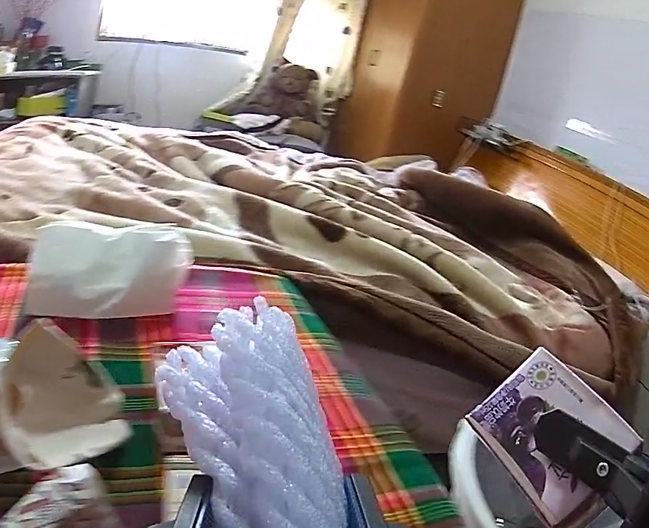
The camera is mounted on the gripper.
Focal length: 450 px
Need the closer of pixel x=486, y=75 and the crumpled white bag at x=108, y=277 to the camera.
the crumpled white bag at x=108, y=277
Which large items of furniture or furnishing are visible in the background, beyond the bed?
A wardrobe, a curtain and a desk or shelf.
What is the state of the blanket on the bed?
Rumpled and unfolded.
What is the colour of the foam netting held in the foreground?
The foam netting is white with a slight lavender tint.
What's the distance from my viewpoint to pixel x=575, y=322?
87.8 centimeters
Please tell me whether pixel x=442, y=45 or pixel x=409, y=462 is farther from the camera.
pixel x=442, y=45
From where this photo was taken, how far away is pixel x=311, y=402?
11.7 centimeters
